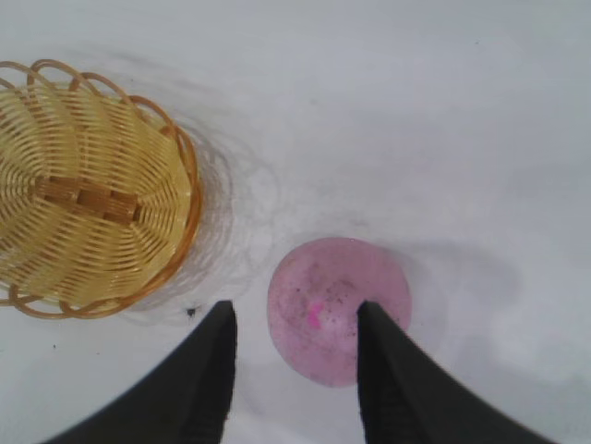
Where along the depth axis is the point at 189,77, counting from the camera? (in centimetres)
Approximately 27.3 cm.

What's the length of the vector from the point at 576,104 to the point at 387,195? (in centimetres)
Approximately 9.3 cm.

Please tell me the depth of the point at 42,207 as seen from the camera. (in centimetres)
Approximately 26.9 cm.

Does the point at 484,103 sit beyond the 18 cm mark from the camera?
yes

